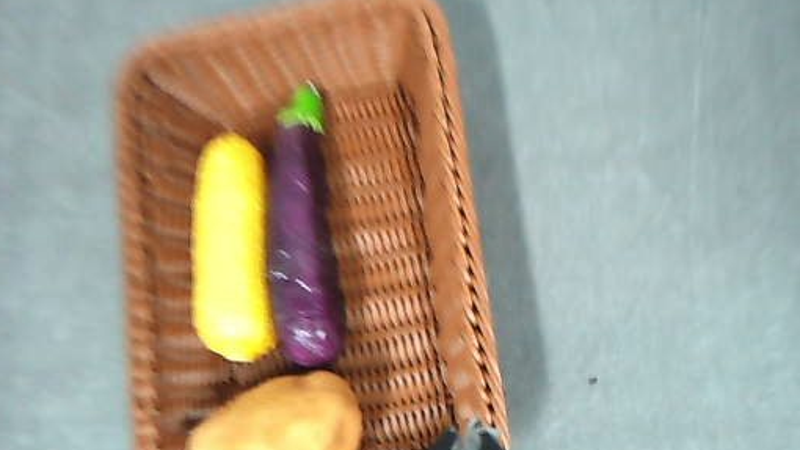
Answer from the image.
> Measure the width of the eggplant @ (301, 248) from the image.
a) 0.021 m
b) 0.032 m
b)
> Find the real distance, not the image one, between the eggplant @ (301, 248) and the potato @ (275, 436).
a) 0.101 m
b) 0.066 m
a)
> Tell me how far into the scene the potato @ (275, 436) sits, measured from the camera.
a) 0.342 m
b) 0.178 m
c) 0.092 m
a)
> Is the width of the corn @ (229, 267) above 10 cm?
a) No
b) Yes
a)
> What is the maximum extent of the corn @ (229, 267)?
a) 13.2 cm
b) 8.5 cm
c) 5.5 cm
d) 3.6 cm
a)
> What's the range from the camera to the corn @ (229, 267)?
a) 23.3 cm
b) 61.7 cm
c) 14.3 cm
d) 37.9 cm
d)
